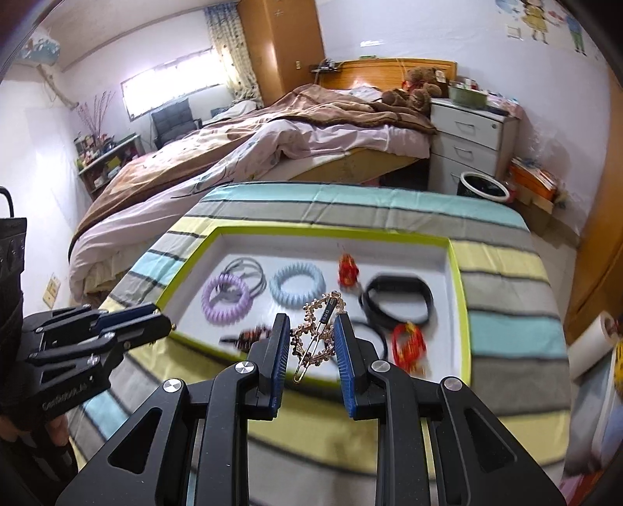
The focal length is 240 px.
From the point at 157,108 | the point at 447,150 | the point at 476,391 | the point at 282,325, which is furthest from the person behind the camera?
the point at 157,108

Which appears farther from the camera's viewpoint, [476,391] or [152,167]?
[152,167]

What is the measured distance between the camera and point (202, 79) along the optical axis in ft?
6.576

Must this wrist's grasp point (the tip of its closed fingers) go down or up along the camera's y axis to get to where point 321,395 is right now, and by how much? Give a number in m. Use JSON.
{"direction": "down", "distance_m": 0.065}

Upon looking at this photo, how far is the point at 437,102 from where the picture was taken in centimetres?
85.4

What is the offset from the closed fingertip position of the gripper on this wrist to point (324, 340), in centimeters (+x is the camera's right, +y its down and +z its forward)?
(0.7, 0.8, 0.0)

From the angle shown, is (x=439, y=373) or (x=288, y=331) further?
(x=439, y=373)

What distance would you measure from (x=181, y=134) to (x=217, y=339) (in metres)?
2.630

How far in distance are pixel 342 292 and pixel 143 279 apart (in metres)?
0.274

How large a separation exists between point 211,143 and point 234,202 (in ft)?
3.282

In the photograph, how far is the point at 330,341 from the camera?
12.8 cm

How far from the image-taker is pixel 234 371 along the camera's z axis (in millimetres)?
75

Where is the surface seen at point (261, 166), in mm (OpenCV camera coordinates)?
(-159, -317, 747)

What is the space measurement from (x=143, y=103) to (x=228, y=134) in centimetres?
190.5

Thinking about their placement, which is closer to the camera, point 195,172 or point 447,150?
point 195,172

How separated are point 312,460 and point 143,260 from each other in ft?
1.182

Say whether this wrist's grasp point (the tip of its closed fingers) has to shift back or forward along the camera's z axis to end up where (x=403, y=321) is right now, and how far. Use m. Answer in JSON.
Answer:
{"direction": "forward", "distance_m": 0.045}

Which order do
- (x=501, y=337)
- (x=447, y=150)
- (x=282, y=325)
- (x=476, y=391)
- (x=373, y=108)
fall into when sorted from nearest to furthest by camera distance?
(x=282, y=325) < (x=476, y=391) < (x=501, y=337) < (x=447, y=150) < (x=373, y=108)

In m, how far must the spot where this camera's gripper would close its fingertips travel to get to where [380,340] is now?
0.084

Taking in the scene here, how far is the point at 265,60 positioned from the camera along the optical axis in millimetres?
1790

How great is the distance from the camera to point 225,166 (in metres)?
0.656

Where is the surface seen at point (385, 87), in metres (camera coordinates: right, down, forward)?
(0.588, -1.343, 1.429)

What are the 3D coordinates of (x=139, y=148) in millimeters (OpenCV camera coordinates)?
(-1831, -1216, 1888)

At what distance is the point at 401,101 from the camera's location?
1.046 m

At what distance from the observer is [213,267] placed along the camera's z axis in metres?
0.284

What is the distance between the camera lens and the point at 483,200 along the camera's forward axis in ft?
0.970

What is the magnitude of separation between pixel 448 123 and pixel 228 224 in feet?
3.732
